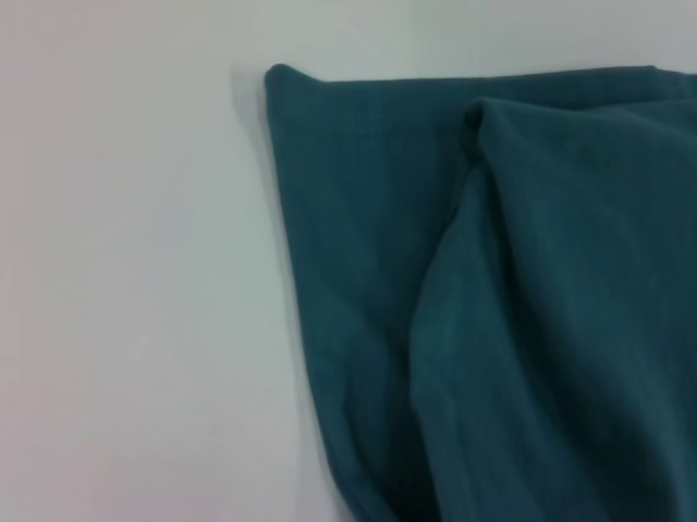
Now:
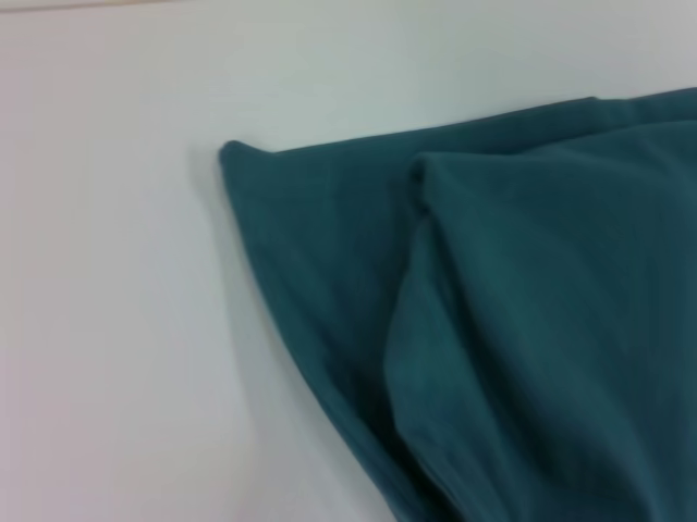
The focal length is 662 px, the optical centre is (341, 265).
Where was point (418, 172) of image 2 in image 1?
[476, 116]
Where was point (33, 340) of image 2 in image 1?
[55, 250]
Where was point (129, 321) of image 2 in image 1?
[157, 241]
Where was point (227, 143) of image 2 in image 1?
[274, 66]
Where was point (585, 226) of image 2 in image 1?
[643, 193]
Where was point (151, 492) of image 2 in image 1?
[169, 418]
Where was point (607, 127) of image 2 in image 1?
[666, 98]
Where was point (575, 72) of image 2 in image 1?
[638, 38]
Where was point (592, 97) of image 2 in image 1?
[652, 66]
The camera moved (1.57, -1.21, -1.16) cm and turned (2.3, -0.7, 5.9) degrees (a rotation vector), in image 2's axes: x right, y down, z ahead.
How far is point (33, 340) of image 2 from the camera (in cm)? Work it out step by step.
Match in image 1: (55, 250)
Lens distortion: small
Corrected for the turn = (55, 250) rotated by (-2.3, 0.7, -5.9) degrees = (66, 305)
Shift in y = 305 - 340 = -35 px
Pixels from centre = 305 - 265 = 40 px
Depth = (focal length * move down - pixels from centre * move ahead) / shift = (662 * (-1.21) - 40 * (-1.16)) / (-35) = (-801.02 - (-46.4)) / (-35) = -754.62 / (-35) = 21.6 cm
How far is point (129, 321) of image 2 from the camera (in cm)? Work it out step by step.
Match in image 1: (157, 241)
Lens distortion: small
Corrected for the turn = (157, 241) rotated by (-2.3, 0.7, -5.9) degrees = (166, 286)
Shift in x = 166 - 129 = 37 px
Pixels from centre = 166 - 341 = -175 px
Depth = (focal length * move right - pixels from centre * move ahead) / shift = (662 * 1.57 - (-175) * (-1.16)) / 37 = (1039.34 - 203) / 37 = 836.34 / 37 = 22.6 cm
